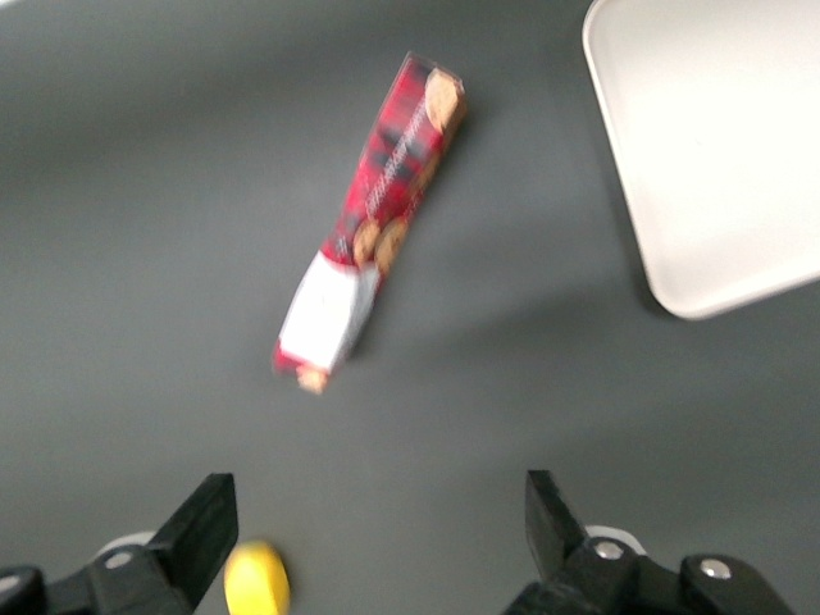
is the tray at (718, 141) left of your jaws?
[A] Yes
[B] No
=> B
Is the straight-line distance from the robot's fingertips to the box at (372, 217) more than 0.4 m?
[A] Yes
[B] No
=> B
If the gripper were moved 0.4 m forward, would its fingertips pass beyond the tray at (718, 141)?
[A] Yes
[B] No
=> A
